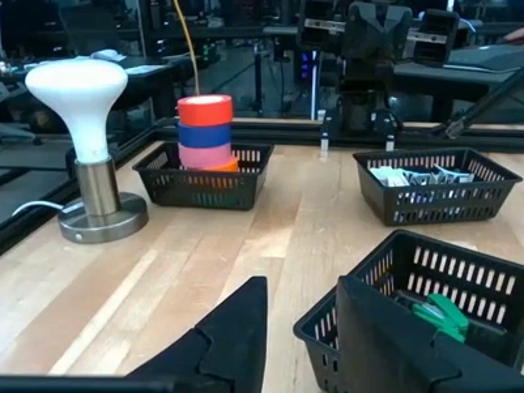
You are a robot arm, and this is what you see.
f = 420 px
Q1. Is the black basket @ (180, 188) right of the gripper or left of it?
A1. Going by the photo, left.

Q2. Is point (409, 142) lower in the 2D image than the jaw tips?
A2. No.

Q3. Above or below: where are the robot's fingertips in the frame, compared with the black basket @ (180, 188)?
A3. The robot's fingertips appear below the black basket @ (180, 188) in the frame.

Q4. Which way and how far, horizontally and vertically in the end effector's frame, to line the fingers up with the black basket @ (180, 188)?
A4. Go 10.7 centimetres left and 8.1 centimetres down.

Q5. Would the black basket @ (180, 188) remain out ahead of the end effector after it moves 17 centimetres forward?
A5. yes

